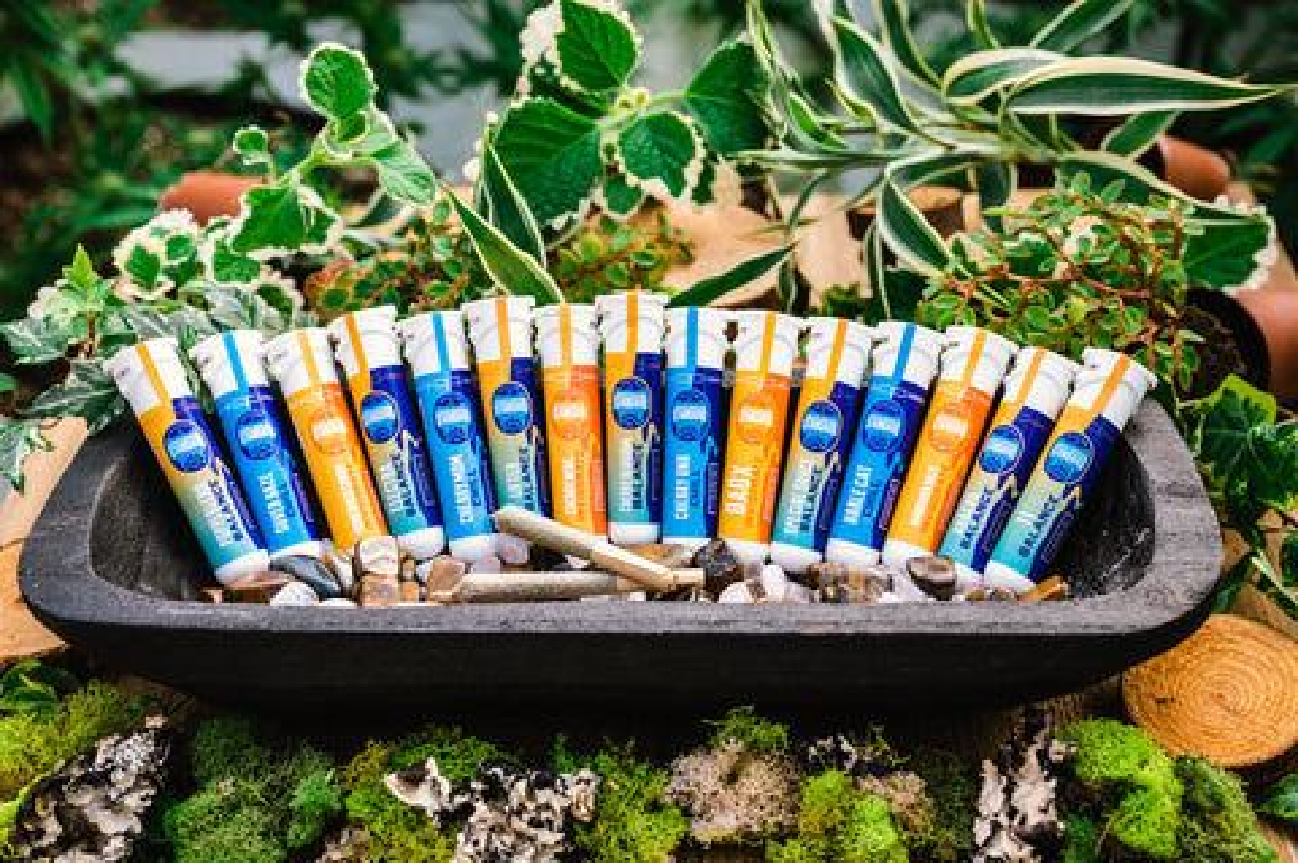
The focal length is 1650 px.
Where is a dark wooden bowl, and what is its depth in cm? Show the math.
Position in the image: (620, 653)
Edges: (36, 612), (1204, 612)
Apparent size = 1204 - 36 = 1168 px
True size ≈ 43.2 cm
Depth = focal length × true size / apparent size = 1650 × 43.2 / 1168 = 61.0 cm
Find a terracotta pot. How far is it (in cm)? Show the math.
Position in the image: (206, 193)
Edges: (158, 204), (260, 179)
Apparent size = √((260 - 158)² + (204 - 179)²) = 105 px
True size ≈ 5.5 cm
Depth = focal length × true size / apparent size = 1650 × 5.5 / 105 = 86.4 cm
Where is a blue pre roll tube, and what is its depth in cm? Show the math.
Position in the image: (452, 428)
Edges: (428, 312), (477, 558)
Apparent size = √((477 - 428)² + (558 - 312)²) = 251 px
True size ≈ 10.5 cm
Depth = focal length × true size / apparent size = 1650 × 10.5 / 251 = 69.0 cm
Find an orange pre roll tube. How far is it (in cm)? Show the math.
Position in the image: (755, 428)
Edges: (742, 558), (769, 312)
Apparent size = √((769 - 742)² + (558 - 312)²) = 247 px
True size ≈ 10.4 cm
Depth = focal length × true size / apparent size = 1650 × 10.4 / 247 = 69.5 cm
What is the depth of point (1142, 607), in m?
0.592
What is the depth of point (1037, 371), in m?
0.680
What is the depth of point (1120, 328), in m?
0.696
